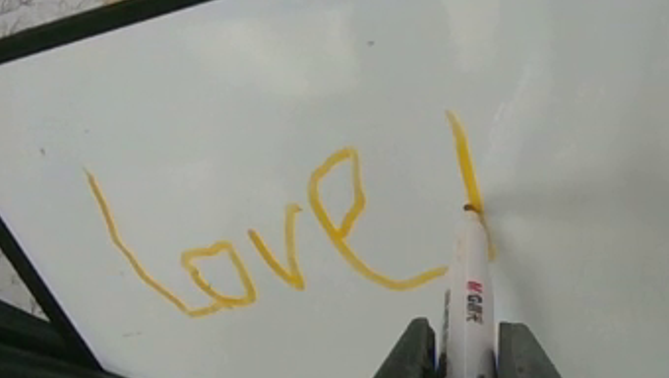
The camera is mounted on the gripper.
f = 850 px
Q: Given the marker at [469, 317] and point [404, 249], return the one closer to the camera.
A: The marker at [469, 317]
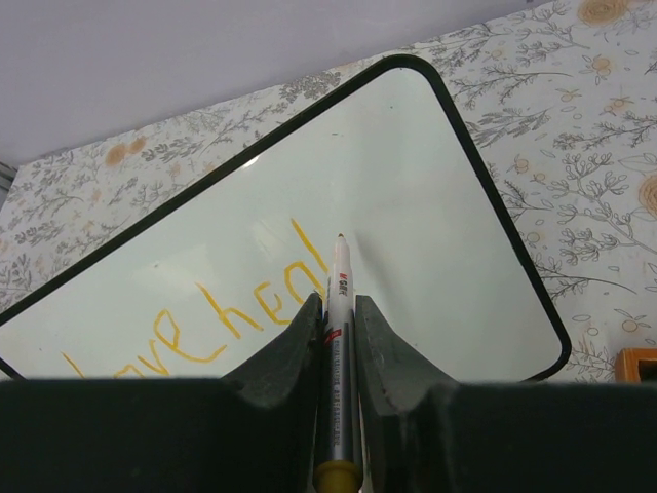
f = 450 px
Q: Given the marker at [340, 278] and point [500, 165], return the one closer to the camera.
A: The marker at [340, 278]
